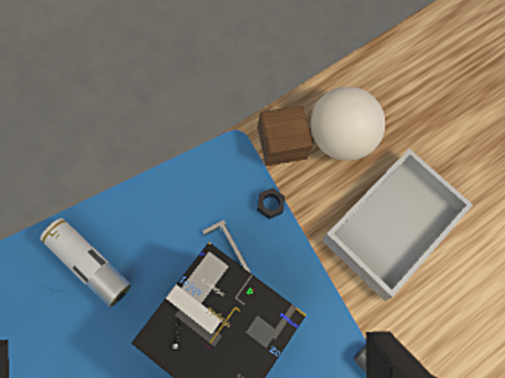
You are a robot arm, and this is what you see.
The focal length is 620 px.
would 49 centimetres of forward travel leave the gripper short of the bolt at [177, 332]
Return a boolean.
Answer: false
Pick whichever of the hex key at [230, 240] and the box at [219, 332] is closer to the fingertips.
Answer: the box
How much space is there between your fingertips and the tray at [397, 225]?
Answer: 34.6 centimetres
How much distance separates the camera from the ball at [347, 123]?
Answer: 44.8 centimetres
How far would the fingers have to move in a straight line to touch the spot at pixel [196, 245]?
Answer: 31.1 centimetres
